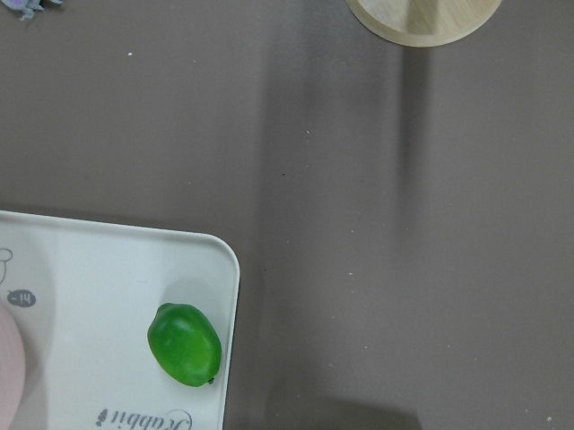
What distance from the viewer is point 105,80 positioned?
38.6cm

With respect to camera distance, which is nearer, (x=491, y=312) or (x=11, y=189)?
(x=491, y=312)

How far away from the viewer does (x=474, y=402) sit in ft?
1.14

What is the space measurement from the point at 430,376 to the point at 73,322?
31.9cm

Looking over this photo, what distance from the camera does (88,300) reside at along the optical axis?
0.38 metres

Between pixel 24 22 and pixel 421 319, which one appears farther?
pixel 24 22

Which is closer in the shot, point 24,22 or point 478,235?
point 478,235

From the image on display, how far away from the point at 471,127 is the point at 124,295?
340mm

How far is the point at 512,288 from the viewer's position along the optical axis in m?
0.35

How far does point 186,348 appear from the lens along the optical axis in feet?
1.06

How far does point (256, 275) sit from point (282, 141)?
0.12 meters

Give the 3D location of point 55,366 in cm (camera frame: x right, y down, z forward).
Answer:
(-21.3, 14.0, 37.7)

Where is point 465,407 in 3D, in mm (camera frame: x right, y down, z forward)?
(149, 163, 348)

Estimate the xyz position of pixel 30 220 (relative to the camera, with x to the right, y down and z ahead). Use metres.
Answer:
(-0.238, 0.007, 0.383)

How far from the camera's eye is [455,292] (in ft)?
1.16

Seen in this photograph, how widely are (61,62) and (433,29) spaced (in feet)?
1.12

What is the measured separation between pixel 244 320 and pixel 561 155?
30.6 cm

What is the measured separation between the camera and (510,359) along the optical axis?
13.63 inches

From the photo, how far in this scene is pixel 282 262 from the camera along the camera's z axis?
366 mm

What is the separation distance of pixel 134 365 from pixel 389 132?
0.31m

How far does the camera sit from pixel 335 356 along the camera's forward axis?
35.8 cm
